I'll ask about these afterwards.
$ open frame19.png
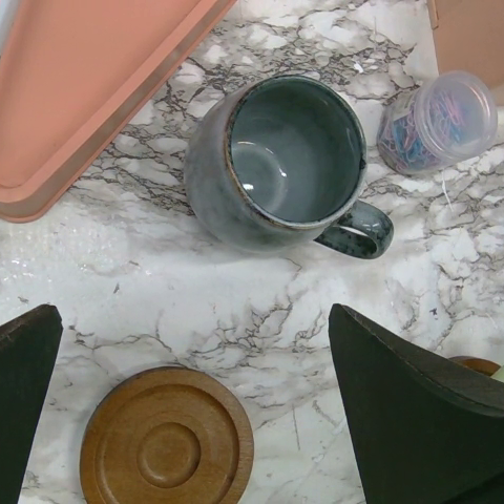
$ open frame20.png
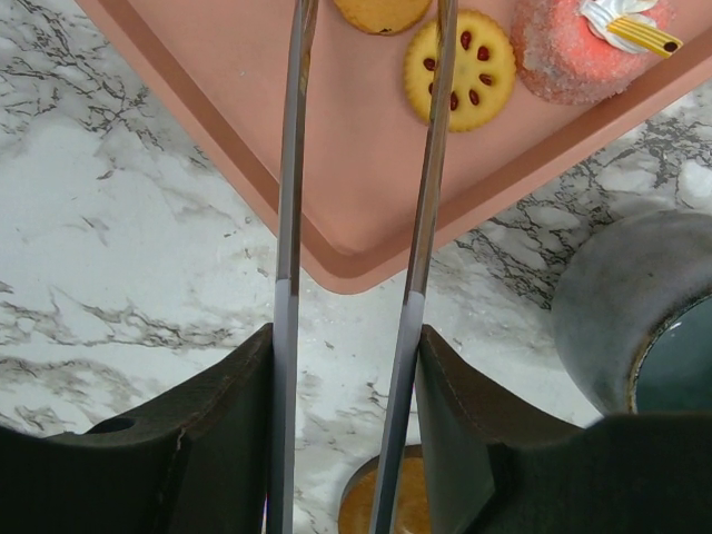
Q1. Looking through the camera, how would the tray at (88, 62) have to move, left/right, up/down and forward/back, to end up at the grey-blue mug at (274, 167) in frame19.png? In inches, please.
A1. right by 4.6 inches; down by 2.2 inches; forward by 1.5 inches

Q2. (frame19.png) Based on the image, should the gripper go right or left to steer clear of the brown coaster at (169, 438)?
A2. right

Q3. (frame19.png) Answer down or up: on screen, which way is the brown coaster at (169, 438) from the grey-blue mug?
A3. down

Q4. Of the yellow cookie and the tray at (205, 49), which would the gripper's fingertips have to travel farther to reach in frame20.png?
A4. the tray

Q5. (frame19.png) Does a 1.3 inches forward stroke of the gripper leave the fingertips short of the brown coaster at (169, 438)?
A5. no

